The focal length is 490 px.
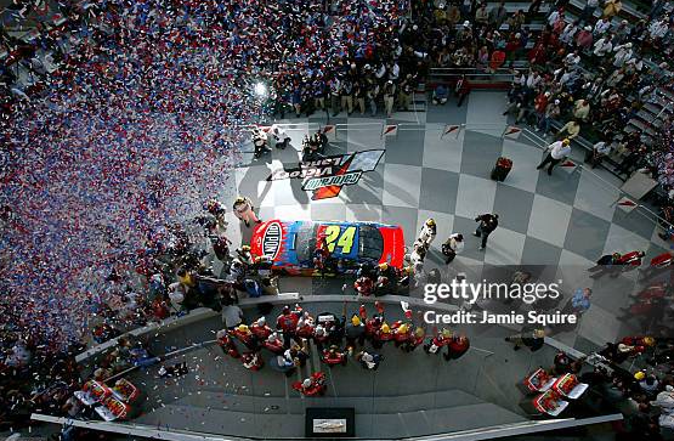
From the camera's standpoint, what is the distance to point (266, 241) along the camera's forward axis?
1242 cm

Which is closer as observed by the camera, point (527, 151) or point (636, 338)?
point (636, 338)

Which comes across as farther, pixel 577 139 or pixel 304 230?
pixel 577 139

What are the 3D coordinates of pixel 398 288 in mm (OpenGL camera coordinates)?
(1513, -1658, -12001)

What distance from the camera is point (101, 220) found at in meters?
13.1

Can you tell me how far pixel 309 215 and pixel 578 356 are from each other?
25.2 ft

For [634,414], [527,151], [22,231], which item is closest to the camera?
[634,414]

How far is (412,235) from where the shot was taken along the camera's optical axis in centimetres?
1363

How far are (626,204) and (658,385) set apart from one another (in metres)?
5.56

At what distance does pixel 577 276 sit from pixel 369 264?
558cm

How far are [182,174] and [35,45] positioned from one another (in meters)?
6.82

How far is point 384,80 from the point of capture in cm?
1569

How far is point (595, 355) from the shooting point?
35.9 ft

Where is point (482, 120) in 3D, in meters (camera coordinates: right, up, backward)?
(4.75, 3.24, -15.99)

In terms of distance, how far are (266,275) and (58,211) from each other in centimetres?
598

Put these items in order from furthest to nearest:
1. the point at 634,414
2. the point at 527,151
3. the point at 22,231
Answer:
the point at 527,151 → the point at 22,231 → the point at 634,414

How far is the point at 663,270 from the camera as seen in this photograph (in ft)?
40.7

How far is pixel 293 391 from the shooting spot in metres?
11.1

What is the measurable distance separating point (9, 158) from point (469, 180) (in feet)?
43.3

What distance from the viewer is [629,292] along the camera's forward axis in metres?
12.5

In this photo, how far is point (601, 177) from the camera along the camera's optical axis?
14605mm

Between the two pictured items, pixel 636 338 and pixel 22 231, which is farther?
pixel 22 231

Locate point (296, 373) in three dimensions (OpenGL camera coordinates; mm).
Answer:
(-912, -3491, -11258)
